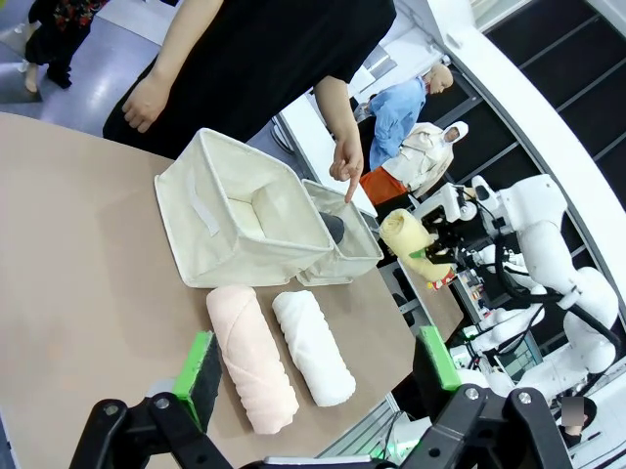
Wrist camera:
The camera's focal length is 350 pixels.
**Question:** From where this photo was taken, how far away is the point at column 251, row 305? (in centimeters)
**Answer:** About 49.4 cm.

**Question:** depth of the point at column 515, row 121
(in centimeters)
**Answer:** About 347.3 cm.

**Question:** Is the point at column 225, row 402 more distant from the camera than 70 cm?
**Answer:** No.

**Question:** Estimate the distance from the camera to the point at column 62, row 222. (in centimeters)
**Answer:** About 37.5 cm.

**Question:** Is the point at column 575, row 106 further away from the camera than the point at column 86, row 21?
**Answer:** Yes.

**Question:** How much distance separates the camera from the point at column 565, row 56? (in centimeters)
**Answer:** About 304.5 cm.

